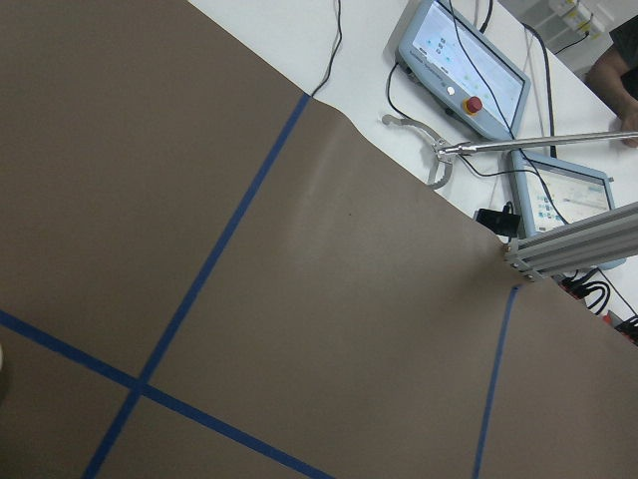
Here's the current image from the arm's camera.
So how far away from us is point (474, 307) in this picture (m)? 0.632
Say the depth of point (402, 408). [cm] 53.6
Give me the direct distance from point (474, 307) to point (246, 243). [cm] 32.9
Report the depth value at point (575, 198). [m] 0.953
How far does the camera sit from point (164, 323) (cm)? 44.2
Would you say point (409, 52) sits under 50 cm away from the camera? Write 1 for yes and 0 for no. 0
